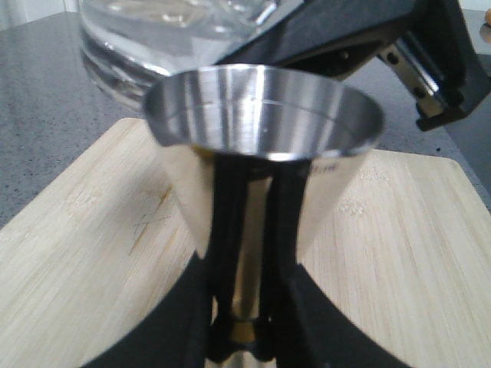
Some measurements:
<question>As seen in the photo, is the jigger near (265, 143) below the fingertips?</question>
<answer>No.</answer>
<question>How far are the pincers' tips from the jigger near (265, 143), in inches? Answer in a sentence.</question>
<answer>From the end effector fingertips to the jigger it is 1.7 in.</answer>
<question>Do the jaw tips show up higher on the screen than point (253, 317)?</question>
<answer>Yes.</answer>
